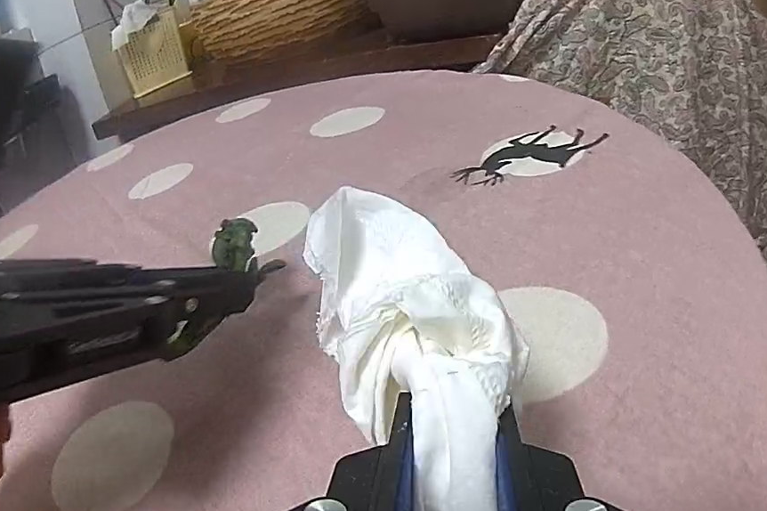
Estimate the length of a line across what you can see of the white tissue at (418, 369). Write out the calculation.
Actual size ≈ 4.8 cm
Edge pixels: (343, 403), (515, 326)
Apparent size = √((515 - 343)² + (403 - 326)²) = 188 px
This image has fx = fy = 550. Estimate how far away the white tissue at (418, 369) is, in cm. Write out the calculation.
Distance = focal length × actual size / apparent size = 550 × 4.8 / 188 = 14.0 cm
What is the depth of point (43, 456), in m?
0.20
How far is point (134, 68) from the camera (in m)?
0.94
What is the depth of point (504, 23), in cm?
72.9
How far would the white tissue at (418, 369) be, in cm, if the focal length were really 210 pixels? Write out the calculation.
Distance = focal length × actual size / apparent size = 210 × 4.8 / 188 = 5.4 cm
